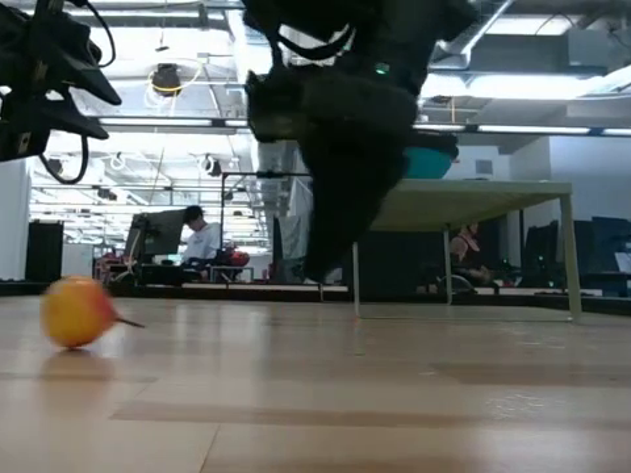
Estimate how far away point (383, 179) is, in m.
0.238
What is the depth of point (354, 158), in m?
0.230
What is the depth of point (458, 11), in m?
0.289
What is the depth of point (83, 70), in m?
0.351
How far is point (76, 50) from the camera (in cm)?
36.5
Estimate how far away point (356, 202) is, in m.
0.246
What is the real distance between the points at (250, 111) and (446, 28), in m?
0.157
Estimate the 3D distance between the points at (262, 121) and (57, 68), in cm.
18.3
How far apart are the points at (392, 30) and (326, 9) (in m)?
0.043
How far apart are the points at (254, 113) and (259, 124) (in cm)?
1.5
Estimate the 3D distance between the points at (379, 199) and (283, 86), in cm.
9.0
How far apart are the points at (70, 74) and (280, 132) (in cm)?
18.1
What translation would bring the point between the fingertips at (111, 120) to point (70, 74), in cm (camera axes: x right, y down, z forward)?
-2.4, -3.0, -2.5
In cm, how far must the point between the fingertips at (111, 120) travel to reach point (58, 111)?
5.1
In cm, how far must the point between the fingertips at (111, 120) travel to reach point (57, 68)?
5.4
